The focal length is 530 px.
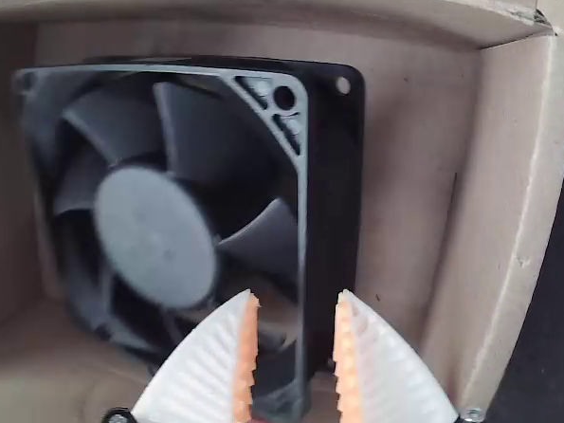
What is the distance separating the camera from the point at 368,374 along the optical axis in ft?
0.36

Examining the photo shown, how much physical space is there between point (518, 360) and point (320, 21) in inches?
5.32

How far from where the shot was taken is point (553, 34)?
0.06 metres

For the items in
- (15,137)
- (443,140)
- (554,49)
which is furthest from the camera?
(15,137)

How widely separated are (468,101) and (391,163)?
0.03 meters

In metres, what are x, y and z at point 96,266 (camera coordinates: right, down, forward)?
(-0.060, 0.018, 0.158)

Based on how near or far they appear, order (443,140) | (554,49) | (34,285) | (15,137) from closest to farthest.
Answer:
(554,49)
(443,140)
(15,137)
(34,285)

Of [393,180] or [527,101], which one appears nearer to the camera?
[527,101]

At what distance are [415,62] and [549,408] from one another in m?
0.14

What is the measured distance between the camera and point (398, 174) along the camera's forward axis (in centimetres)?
16.0

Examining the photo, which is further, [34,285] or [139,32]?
[34,285]

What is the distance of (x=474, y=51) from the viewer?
14.0 centimetres

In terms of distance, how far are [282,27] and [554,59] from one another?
10.8cm

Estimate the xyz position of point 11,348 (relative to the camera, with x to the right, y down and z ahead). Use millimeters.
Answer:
(-106, 53, 172)

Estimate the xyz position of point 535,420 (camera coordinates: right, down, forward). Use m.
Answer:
(0.101, 0.084, 0.171)

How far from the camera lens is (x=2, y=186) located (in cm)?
17.1

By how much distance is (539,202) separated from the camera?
7.0 centimetres

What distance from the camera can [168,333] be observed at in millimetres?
158

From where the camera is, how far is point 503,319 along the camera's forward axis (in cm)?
7.8

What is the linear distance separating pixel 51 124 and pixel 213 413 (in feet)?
0.32

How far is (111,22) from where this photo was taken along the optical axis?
170 millimetres

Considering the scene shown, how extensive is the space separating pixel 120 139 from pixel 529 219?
104 mm
